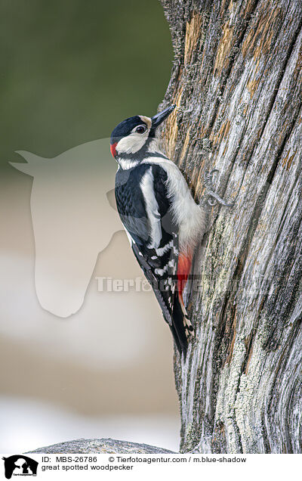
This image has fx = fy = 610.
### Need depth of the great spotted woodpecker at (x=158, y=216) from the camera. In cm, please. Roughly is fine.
52 cm.

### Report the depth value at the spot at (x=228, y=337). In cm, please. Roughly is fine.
52 cm.

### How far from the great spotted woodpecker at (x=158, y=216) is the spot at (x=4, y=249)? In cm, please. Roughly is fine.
14 cm.

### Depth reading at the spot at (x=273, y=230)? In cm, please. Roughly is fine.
49 cm.

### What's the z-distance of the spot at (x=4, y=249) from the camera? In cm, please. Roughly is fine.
53 cm.

